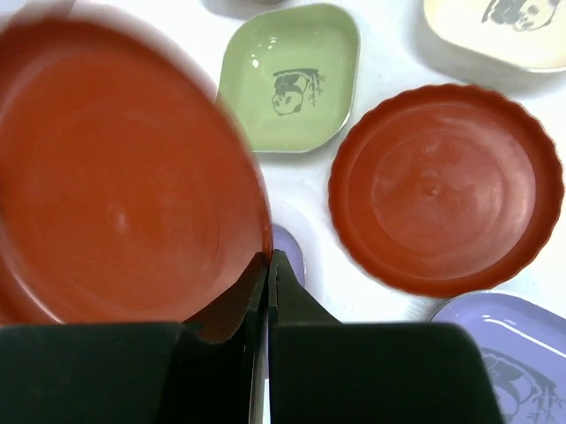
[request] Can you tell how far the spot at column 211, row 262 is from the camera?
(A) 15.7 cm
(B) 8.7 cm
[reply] A
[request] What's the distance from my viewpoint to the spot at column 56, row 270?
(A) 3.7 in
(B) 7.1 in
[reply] B
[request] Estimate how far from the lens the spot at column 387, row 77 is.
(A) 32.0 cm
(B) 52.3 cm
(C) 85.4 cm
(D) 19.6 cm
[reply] A
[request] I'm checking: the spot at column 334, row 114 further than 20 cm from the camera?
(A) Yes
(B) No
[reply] A
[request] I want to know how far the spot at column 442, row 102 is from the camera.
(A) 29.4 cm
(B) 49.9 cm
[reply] A
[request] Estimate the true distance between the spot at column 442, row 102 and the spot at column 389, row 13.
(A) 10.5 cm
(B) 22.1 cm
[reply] A
